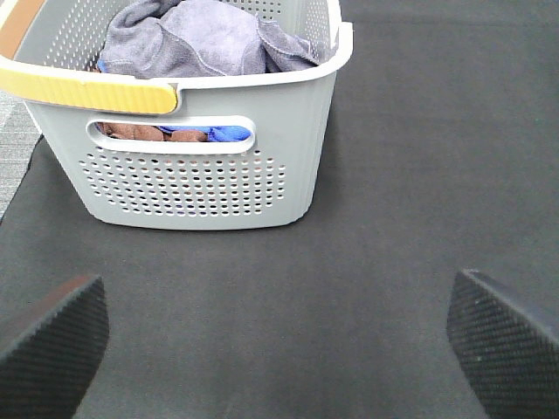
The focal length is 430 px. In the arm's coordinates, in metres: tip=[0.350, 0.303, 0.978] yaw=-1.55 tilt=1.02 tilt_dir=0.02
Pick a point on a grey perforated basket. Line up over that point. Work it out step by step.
Grey perforated basket: pixel (202, 175)
Spot straight below the gripper: below the image
Offset right in the image ≈ -0.058 m
Offset up in the image ≈ 0.178 m
Image right, in the arm's axes = (cos(yaw), sin(yaw)) = (cos(-1.55), sin(-1.55)) = (0.021, -1.000)
Image up, in the arm's axes = (-sin(yaw), cos(yaw)) = (1.000, 0.021)
Move = offset right × image right + offset up × image up = -0.058 × (0.021, -1.000) + 0.178 × (1.000, 0.021) = (0.177, 0.062) m
New position = tip + move = (0.350, 0.303) + (0.177, 0.062) = (0.527, 0.365) m
Length of the move = √(0.177² + 0.062²) = 0.188 m
Lined up before the move (within 0.02 m)? 0.188 ≥ 0.02, so no
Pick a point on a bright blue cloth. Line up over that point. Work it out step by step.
Bright blue cloth: pixel (229, 134)
Spot straight below the gripper: below the image
Offset right in the image ≈ -0.044 m
Offset up in the image ≈ 0.256 m
Image right, in the arm's axes = (cos(yaw), sin(yaw)) = (cos(-1.55), sin(-1.55)) = (0.021, -1.000)
Image up, in the arm's axes = (-sin(yaw), cos(yaw)) = (1.000, 0.021)
Move = offset right × image right + offset up × image up = -0.044 × (0.021, -1.000) + 0.256 × (1.000, 0.021) = (0.255, 0.049) m
New position = tip + move = (0.350, 0.303) + (0.255, 0.049) = (0.605, 0.352) m
Length of the move = √(0.255² + 0.049²) = 0.260 m
Lined up before the move (within 0.02 m)? 0.260 ≥ 0.02, so no
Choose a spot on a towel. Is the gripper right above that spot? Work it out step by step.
Towel: pixel (205, 39)
Spot straight below the gripper: below the image
Offset right in the image ≈ -0.080 m
Offset up in the image ≈ 0.397 m
Image right, in the arm's axes = (cos(yaw), sin(yaw)) = (cos(-1.55), sin(-1.55)) = (0.021, -1.000)
Image up, in the arm's axes = (-sin(yaw), cos(yaw)) = (1.000, 0.021)
Move = offset right × image right + offset up × image up = -0.080 × (0.021, -1.000) + 0.397 × (1.000, 0.021) = (0.395, 0.088) m
New position = tip + move = (0.350, 0.303) + (0.395, 0.088) = (0.745, 0.391) m
Length of the move = √(0.395² + 0.088²) = 0.405 m
Lined up (within 0.02 m)? 0.405 ≥ 0.02, so no
